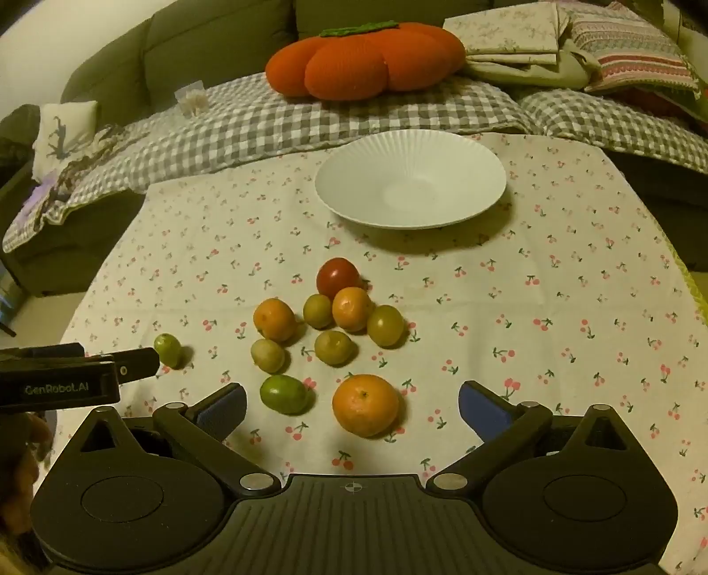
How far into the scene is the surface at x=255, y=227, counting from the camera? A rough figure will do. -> 385 mm
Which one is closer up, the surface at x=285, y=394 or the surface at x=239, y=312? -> The surface at x=285, y=394
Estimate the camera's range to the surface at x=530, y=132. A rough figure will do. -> 405 mm
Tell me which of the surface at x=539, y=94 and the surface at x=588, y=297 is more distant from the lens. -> The surface at x=539, y=94
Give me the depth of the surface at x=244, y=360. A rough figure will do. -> 269 mm
